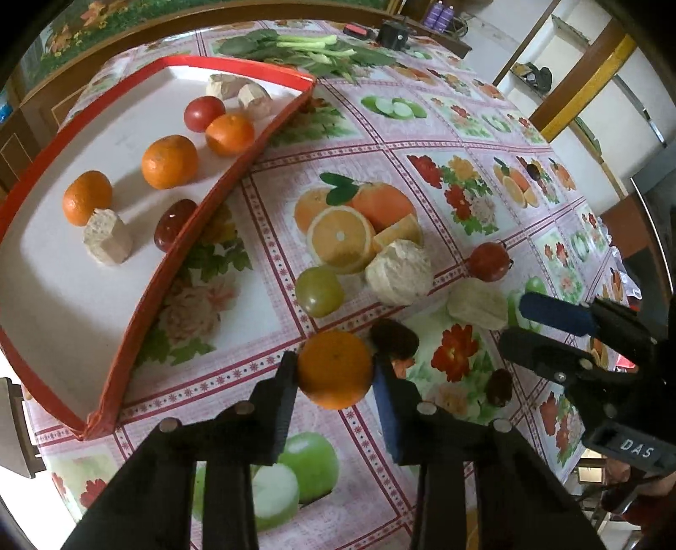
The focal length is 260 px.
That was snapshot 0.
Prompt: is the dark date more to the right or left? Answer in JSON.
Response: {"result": "left"}

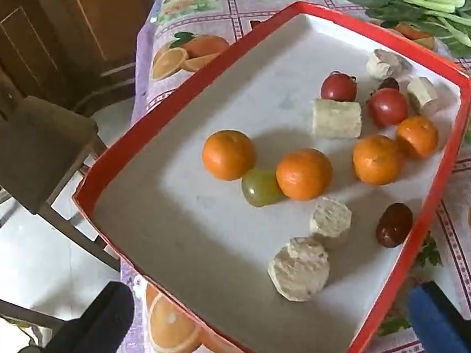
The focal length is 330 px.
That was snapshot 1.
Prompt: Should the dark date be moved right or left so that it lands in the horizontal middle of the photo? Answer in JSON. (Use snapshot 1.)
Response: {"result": "left"}

